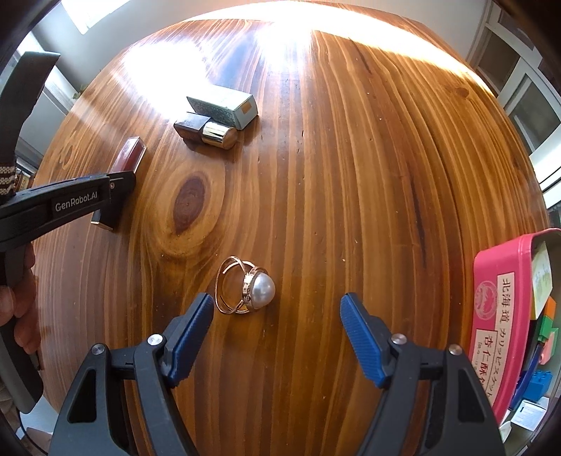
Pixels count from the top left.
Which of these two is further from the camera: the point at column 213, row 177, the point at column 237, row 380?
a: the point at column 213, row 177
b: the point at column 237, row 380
a
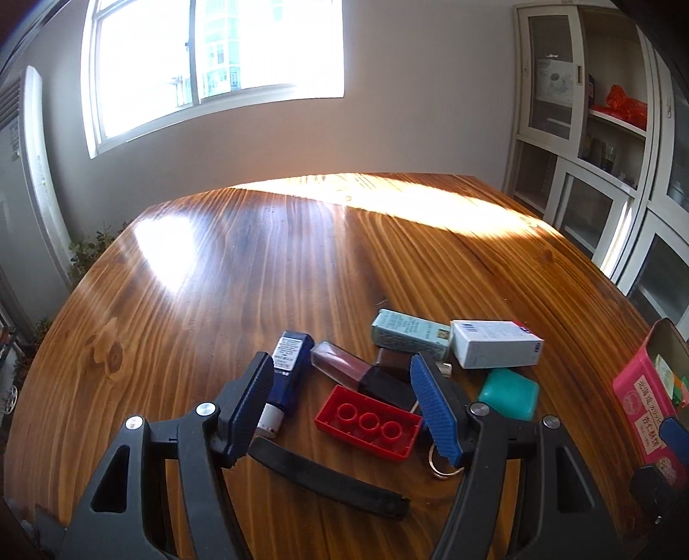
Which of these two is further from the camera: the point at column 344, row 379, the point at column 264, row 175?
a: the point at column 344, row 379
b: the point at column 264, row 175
b
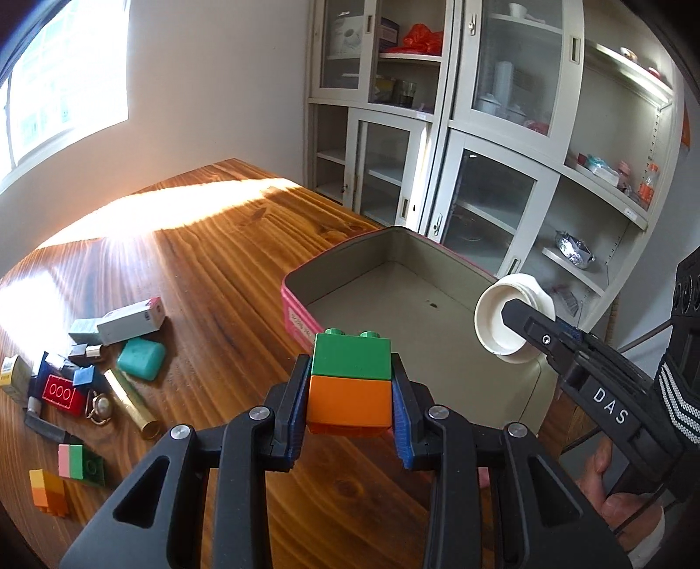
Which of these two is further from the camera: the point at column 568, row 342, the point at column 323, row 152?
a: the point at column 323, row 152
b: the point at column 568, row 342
a
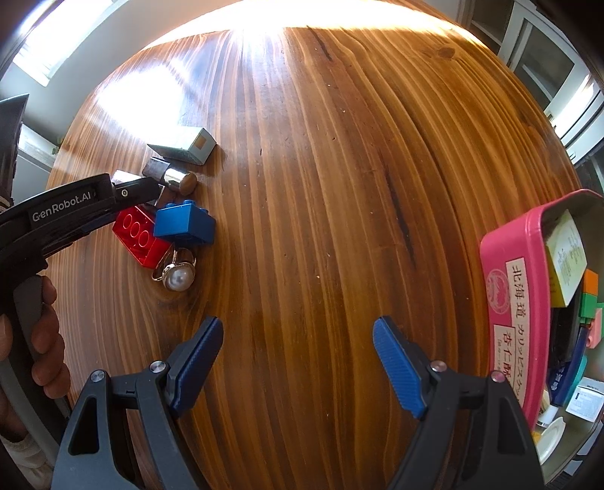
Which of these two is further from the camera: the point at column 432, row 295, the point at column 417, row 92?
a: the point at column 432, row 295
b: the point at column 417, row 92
b
